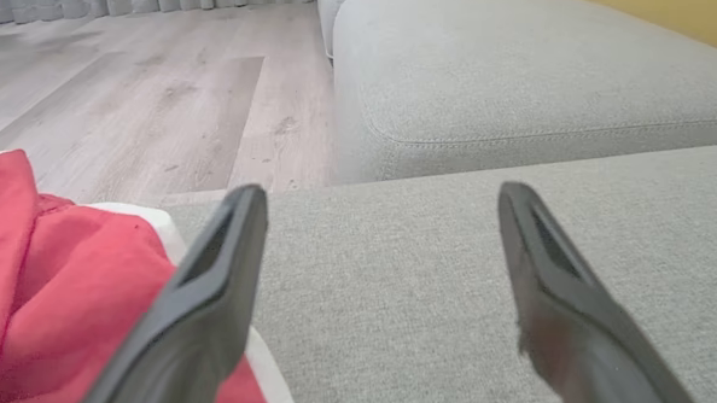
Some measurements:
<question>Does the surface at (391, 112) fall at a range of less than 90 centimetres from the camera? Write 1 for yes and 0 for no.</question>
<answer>1</answer>
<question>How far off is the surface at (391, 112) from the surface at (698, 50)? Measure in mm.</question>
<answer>Looks like 481 millimetres.</answer>
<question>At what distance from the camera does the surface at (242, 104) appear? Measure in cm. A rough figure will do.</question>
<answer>Its depth is about 181 centimetres.</answer>
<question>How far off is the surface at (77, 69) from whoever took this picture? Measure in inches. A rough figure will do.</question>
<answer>The camera is 91 inches from the surface at (77, 69).</answer>
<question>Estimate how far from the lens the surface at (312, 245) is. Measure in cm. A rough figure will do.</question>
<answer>I'd estimate 36 centimetres.</answer>
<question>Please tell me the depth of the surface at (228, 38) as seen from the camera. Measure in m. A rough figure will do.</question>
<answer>Somewhere near 2.72 metres.</answer>
